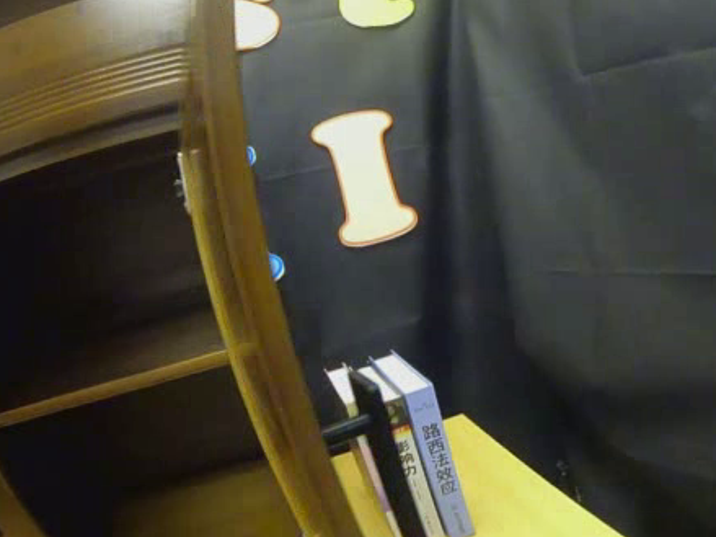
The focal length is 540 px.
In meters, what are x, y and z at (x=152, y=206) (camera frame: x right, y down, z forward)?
(-0.298, -0.104, 0.705)

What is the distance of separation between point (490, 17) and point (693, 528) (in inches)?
44.31

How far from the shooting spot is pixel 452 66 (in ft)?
3.27

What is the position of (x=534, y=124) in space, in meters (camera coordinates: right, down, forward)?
(0.290, -0.291, 0.843)

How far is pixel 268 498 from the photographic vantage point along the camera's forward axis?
618mm

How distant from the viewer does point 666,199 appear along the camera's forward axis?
2.023 feet

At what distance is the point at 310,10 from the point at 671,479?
46.79 inches

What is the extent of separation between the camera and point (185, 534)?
1.860 feet

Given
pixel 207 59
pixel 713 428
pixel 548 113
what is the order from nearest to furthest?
pixel 207 59, pixel 713 428, pixel 548 113

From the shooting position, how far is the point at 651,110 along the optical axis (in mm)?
622

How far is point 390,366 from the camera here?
58.8cm

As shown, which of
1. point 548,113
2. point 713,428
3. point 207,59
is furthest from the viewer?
point 548,113

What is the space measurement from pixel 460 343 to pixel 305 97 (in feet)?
2.05

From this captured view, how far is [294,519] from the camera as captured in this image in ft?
1.82

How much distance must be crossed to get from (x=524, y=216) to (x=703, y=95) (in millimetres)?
404

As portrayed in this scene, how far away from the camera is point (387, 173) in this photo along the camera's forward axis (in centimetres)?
98.3

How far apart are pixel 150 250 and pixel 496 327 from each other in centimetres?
64.7

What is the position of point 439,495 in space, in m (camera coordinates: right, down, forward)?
(0.076, 0.270, 0.499)

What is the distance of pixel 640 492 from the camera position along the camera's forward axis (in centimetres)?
71.0

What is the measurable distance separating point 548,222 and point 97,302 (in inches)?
28.59

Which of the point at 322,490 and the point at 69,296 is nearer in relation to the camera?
the point at 322,490

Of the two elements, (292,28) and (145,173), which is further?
(292,28)

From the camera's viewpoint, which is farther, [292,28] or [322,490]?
[292,28]
